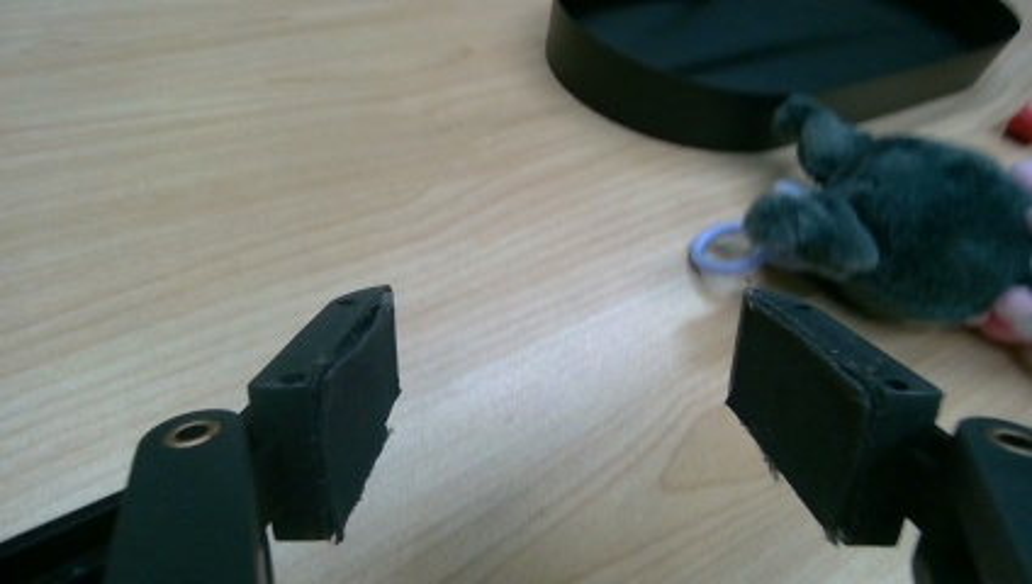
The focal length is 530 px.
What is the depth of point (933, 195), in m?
0.16
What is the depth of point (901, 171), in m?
0.16
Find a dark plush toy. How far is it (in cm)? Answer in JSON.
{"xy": [909, 229], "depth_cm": 15.7}
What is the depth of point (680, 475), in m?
0.14
